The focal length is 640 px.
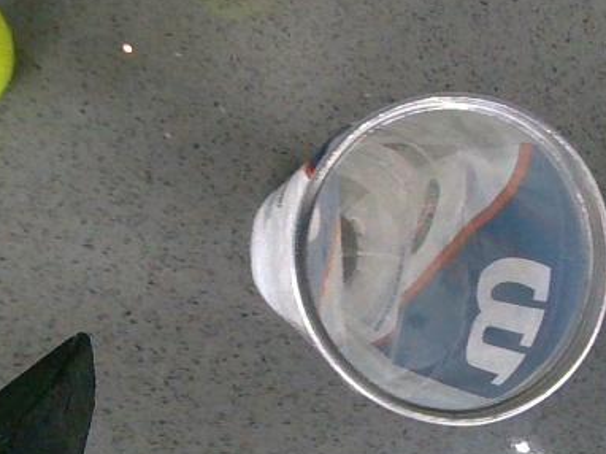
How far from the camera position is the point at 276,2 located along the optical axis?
35.2 centimetres

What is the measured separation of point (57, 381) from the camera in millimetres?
84

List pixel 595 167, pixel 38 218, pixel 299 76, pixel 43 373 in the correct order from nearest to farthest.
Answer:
pixel 43 373, pixel 38 218, pixel 299 76, pixel 595 167

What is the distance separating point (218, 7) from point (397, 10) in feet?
0.34

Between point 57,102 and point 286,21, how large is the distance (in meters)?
0.13

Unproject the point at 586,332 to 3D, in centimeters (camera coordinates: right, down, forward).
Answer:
(6.3, 2.4, 14.2)

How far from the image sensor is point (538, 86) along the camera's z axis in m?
0.38

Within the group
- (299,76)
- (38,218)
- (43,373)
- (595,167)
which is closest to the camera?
(43,373)

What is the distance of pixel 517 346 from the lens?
0.510 ft

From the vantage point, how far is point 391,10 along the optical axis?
365 millimetres

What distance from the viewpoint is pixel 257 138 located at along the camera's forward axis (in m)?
0.34

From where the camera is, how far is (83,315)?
31.7cm

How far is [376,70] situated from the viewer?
360mm

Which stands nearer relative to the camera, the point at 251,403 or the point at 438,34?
the point at 251,403

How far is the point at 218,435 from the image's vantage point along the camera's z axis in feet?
1.07

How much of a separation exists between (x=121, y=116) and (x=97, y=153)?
0.075ft

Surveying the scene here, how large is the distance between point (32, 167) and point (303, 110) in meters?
0.14

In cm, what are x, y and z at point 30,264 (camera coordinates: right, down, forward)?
(-13.7, 1.9, 31.4)

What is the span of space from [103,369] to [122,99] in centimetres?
13.9

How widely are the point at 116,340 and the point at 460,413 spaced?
21.8 cm

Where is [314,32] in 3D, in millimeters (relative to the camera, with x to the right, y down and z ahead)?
(7, -109, 354)

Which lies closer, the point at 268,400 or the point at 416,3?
the point at 268,400

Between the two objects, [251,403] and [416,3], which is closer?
[251,403]
